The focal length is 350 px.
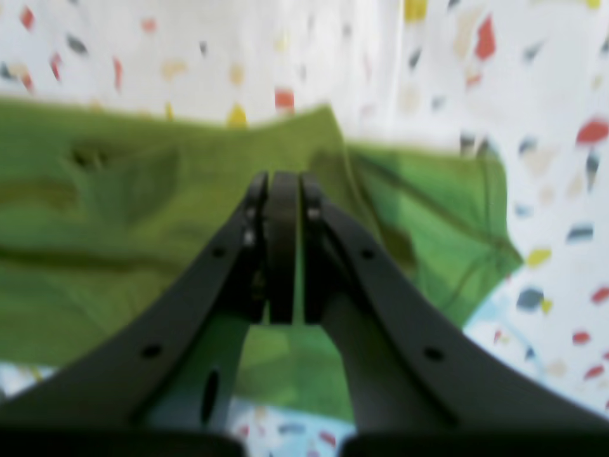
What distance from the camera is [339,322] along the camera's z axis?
9.1cm

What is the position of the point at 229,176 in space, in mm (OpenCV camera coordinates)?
(-35, -24, 160)

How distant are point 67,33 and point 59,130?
4.6 cm

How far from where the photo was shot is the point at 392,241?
16.0cm

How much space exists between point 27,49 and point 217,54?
9.7 cm

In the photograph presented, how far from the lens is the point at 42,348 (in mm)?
202

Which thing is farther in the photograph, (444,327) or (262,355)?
(262,355)

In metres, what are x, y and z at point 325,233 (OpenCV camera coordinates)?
(0.005, 0.001, 0.094)

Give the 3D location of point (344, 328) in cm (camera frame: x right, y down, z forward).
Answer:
(1.0, 2.5, 8.7)

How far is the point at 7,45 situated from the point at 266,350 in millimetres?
211

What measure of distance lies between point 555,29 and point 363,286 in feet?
0.494

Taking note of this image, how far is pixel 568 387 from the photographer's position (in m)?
0.201

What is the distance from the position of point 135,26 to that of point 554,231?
22.3cm

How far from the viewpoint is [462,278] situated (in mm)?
166

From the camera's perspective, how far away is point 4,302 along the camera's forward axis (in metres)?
0.193

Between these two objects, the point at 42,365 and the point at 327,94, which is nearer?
the point at 327,94

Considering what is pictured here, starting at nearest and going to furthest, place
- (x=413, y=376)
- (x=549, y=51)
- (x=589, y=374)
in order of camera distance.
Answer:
(x=413, y=376)
(x=549, y=51)
(x=589, y=374)

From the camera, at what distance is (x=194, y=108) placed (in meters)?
0.168

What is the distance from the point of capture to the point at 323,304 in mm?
100

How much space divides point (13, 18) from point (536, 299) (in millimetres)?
298

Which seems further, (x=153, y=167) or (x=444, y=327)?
(x=153, y=167)

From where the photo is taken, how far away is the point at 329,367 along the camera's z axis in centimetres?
21.0

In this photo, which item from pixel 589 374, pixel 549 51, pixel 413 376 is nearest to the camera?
pixel 413 376
